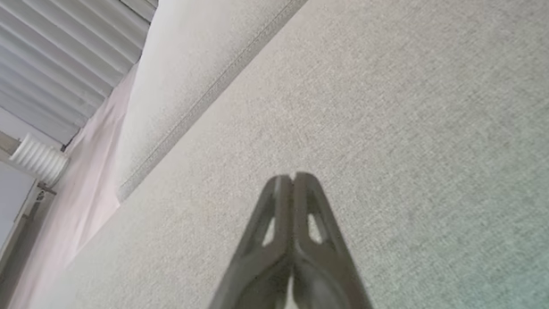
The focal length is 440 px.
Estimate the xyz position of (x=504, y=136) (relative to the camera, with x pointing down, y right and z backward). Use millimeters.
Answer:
(-7, 85, -159)

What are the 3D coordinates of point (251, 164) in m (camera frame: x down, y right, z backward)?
(0.007, -0.015, -0.284)

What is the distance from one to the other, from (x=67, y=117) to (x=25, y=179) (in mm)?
1185

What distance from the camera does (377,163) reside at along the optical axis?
0.652ft

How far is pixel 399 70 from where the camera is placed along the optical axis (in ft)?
0.73

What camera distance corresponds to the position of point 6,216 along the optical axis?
2.79m

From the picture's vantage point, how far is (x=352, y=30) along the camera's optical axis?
0.28 m

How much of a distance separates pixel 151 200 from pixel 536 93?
324 mm

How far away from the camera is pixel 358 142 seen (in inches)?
8.50

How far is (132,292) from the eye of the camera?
1.040ft

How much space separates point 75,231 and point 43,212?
116.9 centimetres

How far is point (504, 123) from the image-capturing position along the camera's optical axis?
0.531 ft

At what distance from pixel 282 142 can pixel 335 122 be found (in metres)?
0.04

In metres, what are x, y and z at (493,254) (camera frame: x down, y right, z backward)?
(0.033, 0.072, -0.142)

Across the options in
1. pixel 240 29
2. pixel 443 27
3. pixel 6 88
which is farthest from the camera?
pixel 6 88

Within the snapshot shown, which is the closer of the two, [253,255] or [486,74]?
[253,255]

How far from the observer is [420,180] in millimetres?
177

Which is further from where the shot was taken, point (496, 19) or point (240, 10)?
point (240, 10)

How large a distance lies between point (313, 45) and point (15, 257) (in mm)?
3136

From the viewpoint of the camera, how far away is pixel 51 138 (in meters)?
4.25

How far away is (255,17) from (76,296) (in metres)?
0.42

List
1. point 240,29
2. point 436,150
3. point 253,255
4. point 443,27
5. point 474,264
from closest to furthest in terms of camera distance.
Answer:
point 253,255 → point 474,264 → point 436,150 → point 443,27 → point 240,29

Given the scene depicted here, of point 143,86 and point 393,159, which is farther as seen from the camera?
point 143,86
